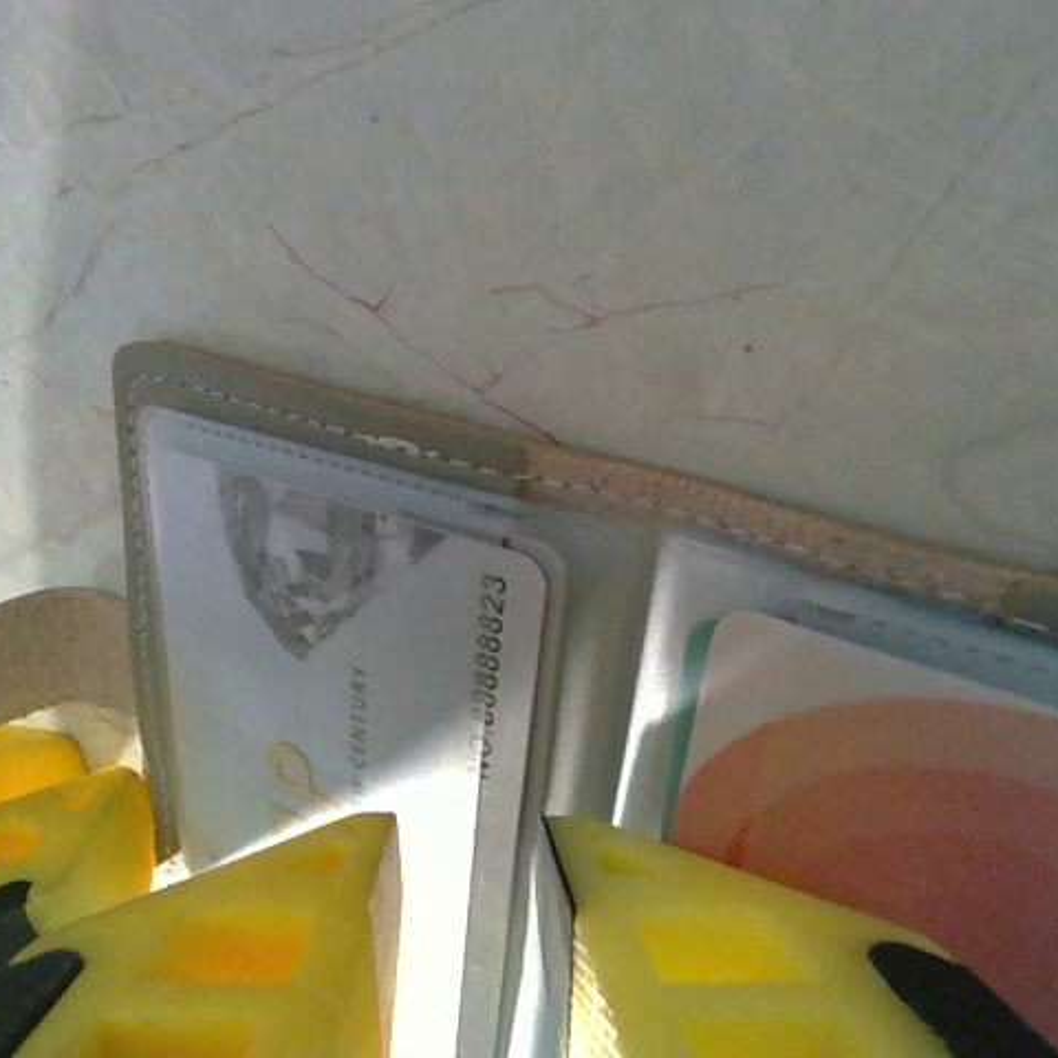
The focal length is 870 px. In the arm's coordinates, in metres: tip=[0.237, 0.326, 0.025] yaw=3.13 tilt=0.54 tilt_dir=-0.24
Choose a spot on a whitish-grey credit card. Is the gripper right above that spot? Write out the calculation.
Whitish-grey credit card: at (351, 649)
Spot straight below the gripper: (506, 816)
Gap right in the picture ≈ -0.020 m
Gap up in the picture ≈ 0.017 m
Picture right, in the arm's axes = (cos(yaw), sin(yaw)) = (cos(3.13), sin(3.13)) = (-1.000, 0.012)
Picture up, in the arm's axes = (-sin(yaw), cos(yaw)) = (-0.012, -1.000)
Move = gap right × picture right + gap up × picture up = -0.020 × (-1.000, 0.012) + 0.017 × (-0.012, -1.000) = (0.020, -0.017) m
Goal = tip + move = (0.237, 0.326) + (0.020, -0.017) = (0.257, 0.309) m
Length of the move = √(0.020² + (-0.017)²) = 0.026 m
Lined up (within 0.02 m)? 0.026 ≥ 0.02, so no
